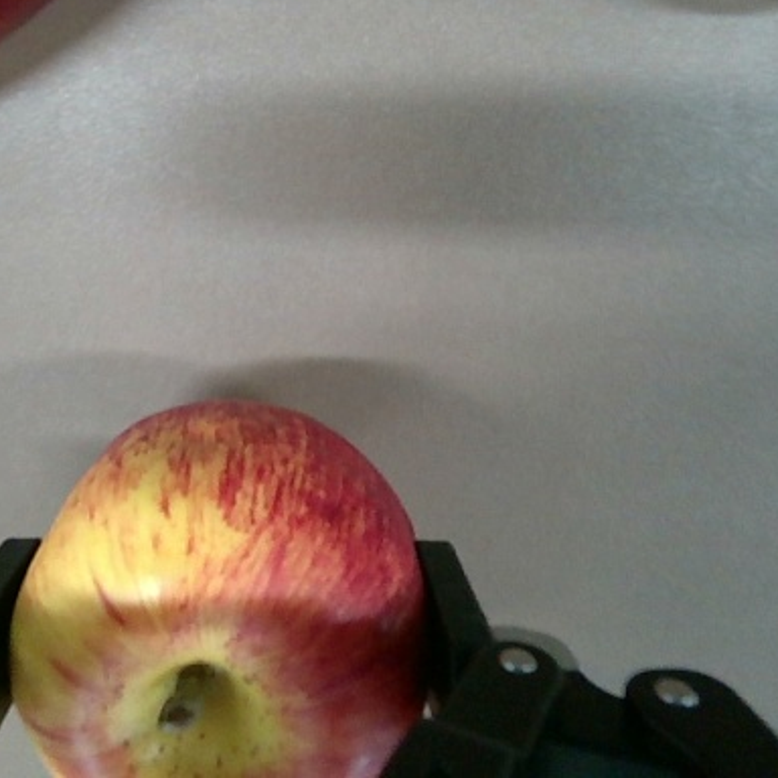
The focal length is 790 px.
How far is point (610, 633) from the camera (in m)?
0.200
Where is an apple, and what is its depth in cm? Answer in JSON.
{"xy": [217, 616], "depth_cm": 11.3}
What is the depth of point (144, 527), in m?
0.117
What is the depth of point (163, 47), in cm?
17.9
